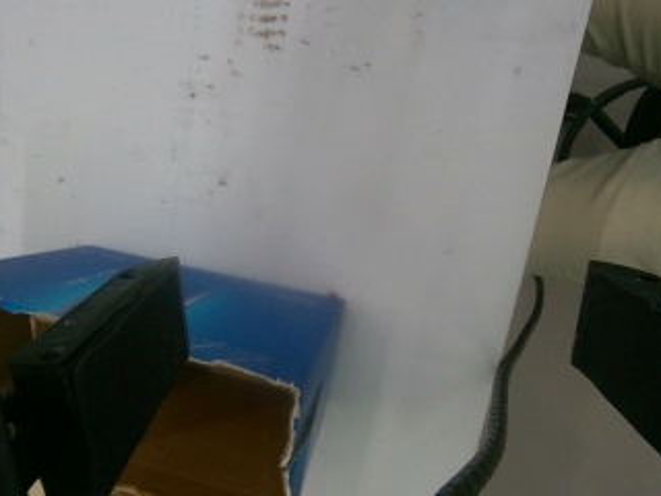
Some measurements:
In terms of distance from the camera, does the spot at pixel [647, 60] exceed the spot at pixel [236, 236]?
yes
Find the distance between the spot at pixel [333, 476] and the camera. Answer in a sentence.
It's about 16.1 in away.
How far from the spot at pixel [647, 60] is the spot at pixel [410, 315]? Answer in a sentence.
My estimate is 15.1 in.
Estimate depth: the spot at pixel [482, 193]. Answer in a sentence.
It's 13.8 in away.
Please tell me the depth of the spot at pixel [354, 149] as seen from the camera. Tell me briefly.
14.3 in from the camera.
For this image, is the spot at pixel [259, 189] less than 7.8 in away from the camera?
no
